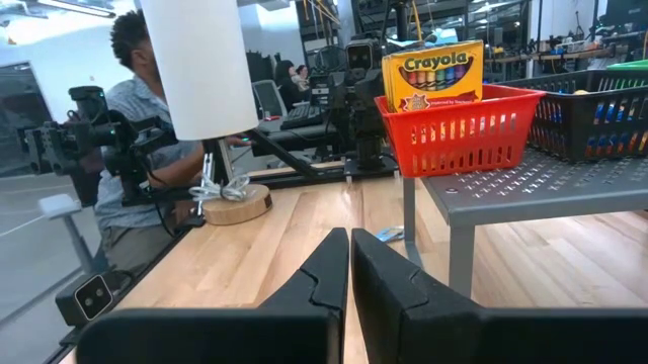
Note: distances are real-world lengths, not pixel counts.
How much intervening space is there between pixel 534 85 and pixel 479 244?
20.7 cm

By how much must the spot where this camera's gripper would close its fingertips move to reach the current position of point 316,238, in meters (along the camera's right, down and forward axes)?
(-0.019, 0.066, 0.421)

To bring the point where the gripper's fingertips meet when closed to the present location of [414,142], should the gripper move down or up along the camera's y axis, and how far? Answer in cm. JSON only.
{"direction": "up", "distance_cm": 5.3}

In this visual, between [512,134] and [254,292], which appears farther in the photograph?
[254,292]

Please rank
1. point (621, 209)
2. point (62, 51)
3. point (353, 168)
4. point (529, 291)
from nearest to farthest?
point (621, 209) → point (529, 291) → point (353, 168) → point (62, 51)

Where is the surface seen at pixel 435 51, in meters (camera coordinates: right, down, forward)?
(0.097, -0.114, 0.279)

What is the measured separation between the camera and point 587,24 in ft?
13.178

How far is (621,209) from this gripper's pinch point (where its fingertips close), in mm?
190

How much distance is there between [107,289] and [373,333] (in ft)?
1.505

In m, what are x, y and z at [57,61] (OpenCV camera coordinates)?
(-3.343, -1.578, 4.128)

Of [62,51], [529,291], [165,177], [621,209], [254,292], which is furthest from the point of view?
[62,51]

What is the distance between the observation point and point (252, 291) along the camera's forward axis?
42.0 centimetres

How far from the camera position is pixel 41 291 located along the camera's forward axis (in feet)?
6.173

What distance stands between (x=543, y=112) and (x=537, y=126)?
0.017 meters

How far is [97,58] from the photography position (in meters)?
4.252

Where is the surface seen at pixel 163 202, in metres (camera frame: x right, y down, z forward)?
(-0.418, 0.045, 0.870)

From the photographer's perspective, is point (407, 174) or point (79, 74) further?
point (79, 74)

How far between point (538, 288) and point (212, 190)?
56.8 centimetres

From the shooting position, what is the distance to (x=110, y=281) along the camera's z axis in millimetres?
439

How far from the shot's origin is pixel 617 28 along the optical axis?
3692 millimetres

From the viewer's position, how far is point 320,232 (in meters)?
0.547

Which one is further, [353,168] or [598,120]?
[353,168]

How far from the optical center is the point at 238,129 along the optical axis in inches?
23.49

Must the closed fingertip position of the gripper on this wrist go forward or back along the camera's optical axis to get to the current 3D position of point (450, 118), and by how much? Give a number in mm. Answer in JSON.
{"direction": "forward", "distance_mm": 138}

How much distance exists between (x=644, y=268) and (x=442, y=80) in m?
0.310

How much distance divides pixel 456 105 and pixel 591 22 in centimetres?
532.6

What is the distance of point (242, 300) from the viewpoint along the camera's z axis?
0.405 meters
